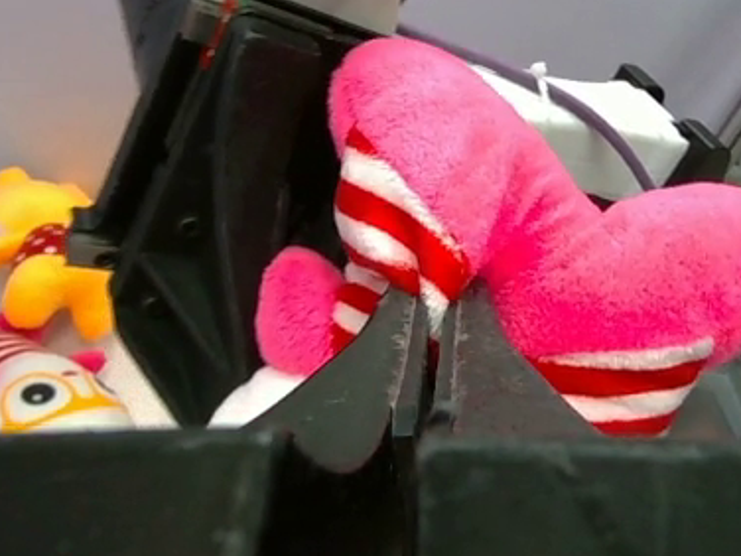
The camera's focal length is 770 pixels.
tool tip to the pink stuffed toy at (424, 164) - 24 mm
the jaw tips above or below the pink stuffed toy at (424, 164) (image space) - below
